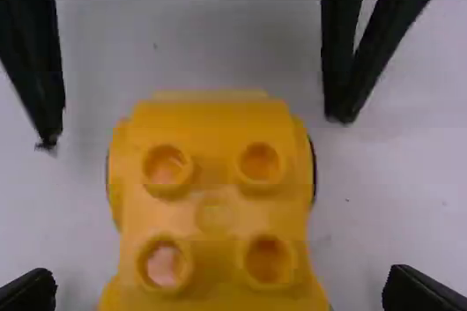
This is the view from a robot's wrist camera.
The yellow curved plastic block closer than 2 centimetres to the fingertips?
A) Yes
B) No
B
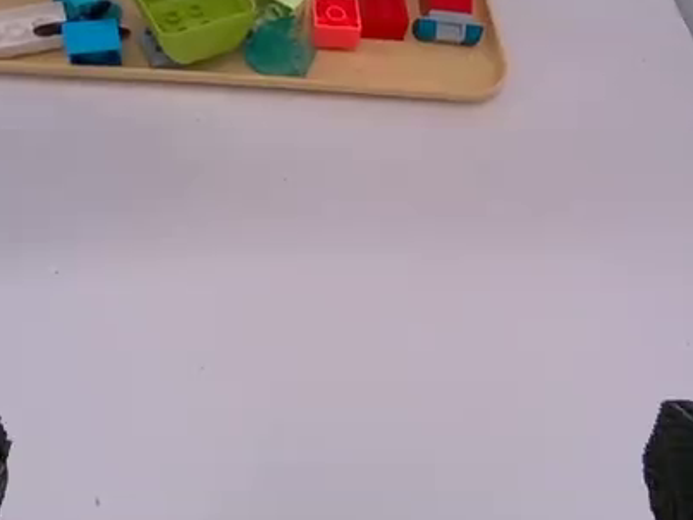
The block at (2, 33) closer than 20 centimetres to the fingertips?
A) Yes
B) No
B
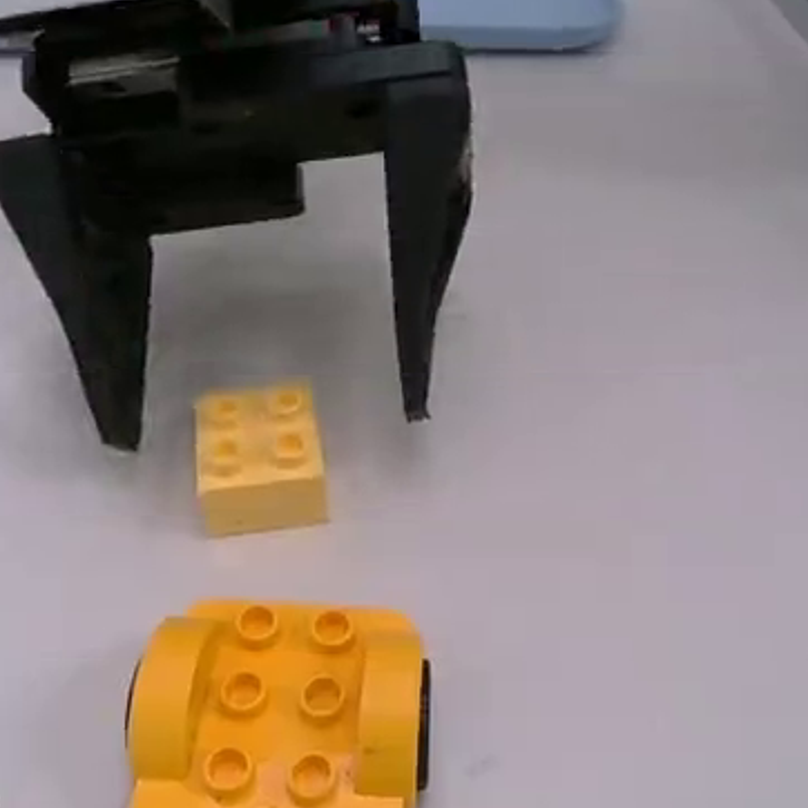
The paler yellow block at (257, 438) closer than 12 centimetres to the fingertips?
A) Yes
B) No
B
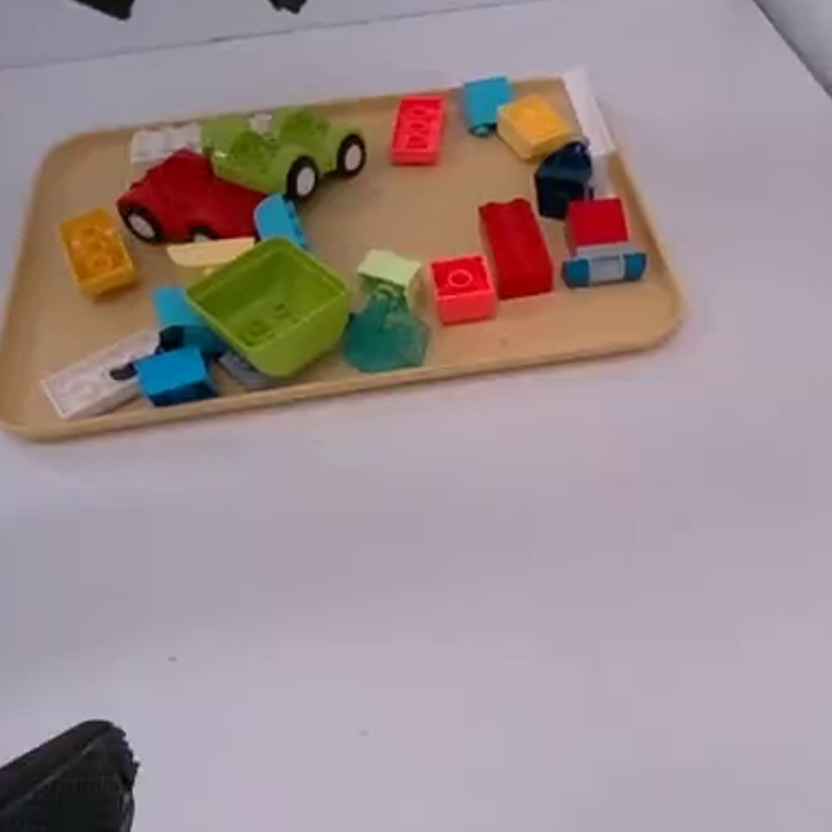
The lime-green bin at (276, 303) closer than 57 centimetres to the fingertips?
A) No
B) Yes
B
